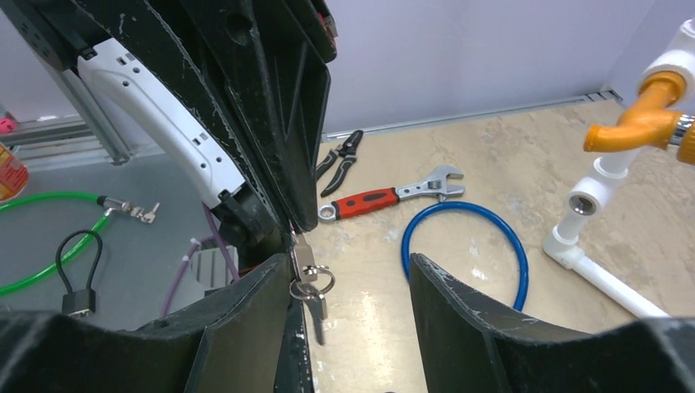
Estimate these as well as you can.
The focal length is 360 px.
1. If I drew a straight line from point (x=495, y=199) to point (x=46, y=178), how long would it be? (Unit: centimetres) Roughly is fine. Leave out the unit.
79
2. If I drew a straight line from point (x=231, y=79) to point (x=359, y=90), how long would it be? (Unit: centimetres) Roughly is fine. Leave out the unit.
61
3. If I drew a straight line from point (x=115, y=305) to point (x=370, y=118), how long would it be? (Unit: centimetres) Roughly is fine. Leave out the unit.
55
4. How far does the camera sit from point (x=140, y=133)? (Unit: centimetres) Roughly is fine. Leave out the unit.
65
